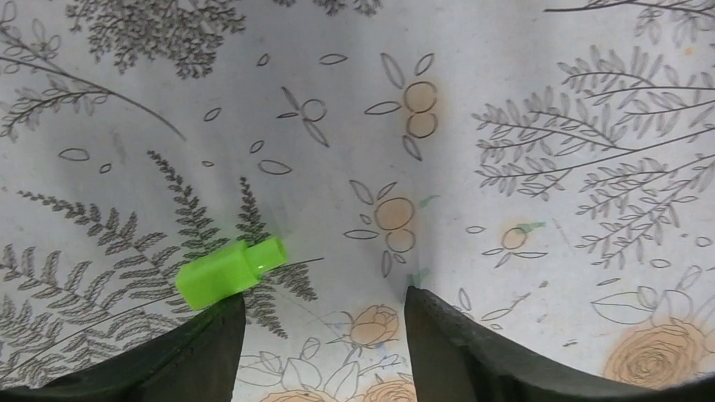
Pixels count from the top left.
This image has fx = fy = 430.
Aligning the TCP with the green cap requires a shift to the left.
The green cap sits 13.8 cm from the camera.
